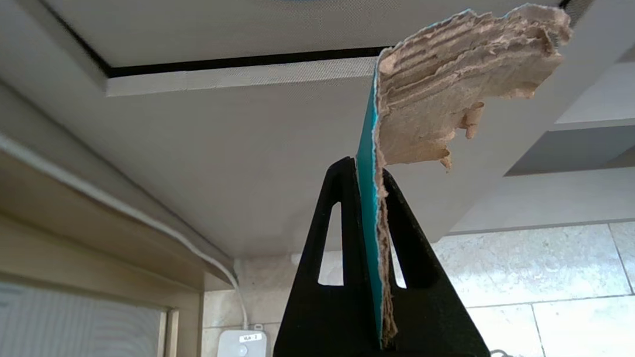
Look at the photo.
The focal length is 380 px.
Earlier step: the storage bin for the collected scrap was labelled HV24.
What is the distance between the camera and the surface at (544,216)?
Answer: 74.1 cm or so.
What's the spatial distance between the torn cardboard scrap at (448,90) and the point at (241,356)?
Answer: Just about 71.0 cm.
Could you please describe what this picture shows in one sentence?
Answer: A black gripper holds a torn piece of brown cardboard with a blue-green face, in front of a pale panelled surface, with a white cable and light tiles nearby.
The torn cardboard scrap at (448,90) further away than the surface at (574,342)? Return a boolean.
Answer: False
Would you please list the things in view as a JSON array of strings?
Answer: ["black gripper fingers", "torn cardboard piece", "white cable", "white plug or adapter", "pale panelled surface", "light tiles", "wooden frame"]
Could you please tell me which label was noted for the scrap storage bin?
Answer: HV24
